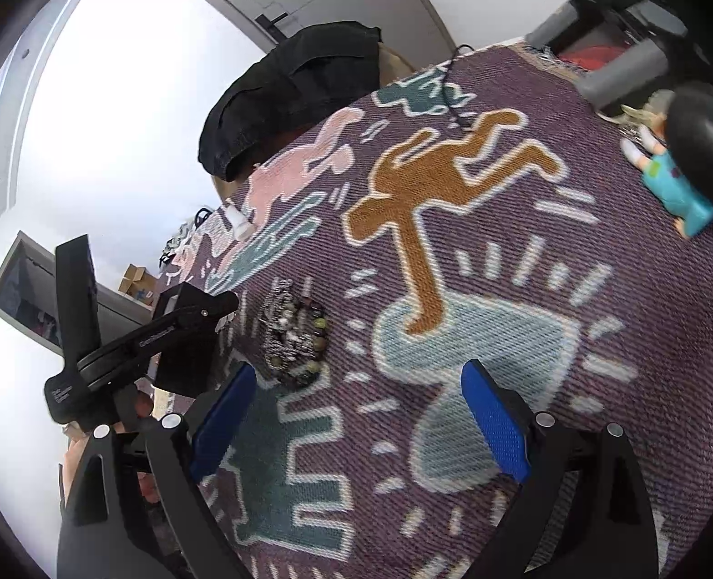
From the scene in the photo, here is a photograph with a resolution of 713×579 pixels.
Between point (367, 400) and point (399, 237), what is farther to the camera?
point (399, 237)

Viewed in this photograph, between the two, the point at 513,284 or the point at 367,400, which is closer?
the point at 513,284

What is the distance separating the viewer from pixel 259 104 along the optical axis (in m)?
0.47

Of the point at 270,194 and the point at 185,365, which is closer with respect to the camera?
the point at 185,365

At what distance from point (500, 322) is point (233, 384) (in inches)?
4.98

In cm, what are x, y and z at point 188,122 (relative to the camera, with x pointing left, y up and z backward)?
(100.5, 99.1, -122.1)

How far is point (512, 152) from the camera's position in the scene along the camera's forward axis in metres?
0.17

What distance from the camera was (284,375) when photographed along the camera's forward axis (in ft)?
0.64

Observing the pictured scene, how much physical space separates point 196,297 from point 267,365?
12.2 centimetres

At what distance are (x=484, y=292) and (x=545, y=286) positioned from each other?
0.113 ft

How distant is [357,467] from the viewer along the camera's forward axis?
13.5cm

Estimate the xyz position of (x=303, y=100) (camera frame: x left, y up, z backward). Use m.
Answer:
(0.107, 0.380, -0.462)

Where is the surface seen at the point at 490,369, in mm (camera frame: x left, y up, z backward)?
(-65, -39, -121)

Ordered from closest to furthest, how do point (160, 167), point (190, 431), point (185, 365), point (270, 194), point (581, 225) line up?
1. point (190, 431)
2. point (581, 225)
3. point (185, 365)
4. point (270, 194)
5. point (160, 167)

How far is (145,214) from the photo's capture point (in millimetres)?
1633

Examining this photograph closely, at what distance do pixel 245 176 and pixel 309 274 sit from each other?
0.43m

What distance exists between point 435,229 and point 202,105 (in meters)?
1.70

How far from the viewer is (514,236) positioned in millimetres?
142

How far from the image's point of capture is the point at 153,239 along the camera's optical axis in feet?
6.01

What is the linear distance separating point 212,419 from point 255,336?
0.553ft

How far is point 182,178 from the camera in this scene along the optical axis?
59.61 inches

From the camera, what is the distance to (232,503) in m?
0.17

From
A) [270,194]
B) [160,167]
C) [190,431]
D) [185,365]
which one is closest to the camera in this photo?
[190,431]
